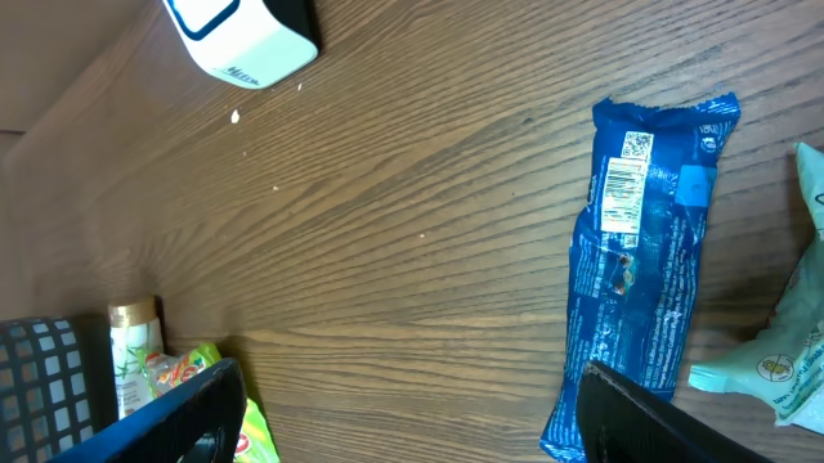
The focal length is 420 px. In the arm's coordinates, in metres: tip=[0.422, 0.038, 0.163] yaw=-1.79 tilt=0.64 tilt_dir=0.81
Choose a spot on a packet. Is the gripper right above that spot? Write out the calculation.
Packet: pixel (644, 245)
Where the gripper would land: (569, 263)
Gap right in the image ≈ 0.038 m
Gap up in the image ≈ 0.017 m
Image right, in the arm's axes = (cos(yaw), sin(yaw)) = (cos(-1.79), sin(-1.79)) = (-0.217, -0.976)
Image up, in the arm's axes = (-sin(yaw), cos(yaw)) = (0.976, -0.217)
Move = gap right · image right + gap up · image up = 0.038 · (-0.217, -0.976) + 0.017 · (0.976, -0.217) = (0.008, -0.041) m
Goal = tip + move = (0.422, 0.038) + (0.008, -0.041) = (0.430, -0.003) m
Length of the move = √(0.008² + (-0.041)²) = 0.042 m
Lined up (within 0.02 m)? 0.042 ≥ 0.02, so no
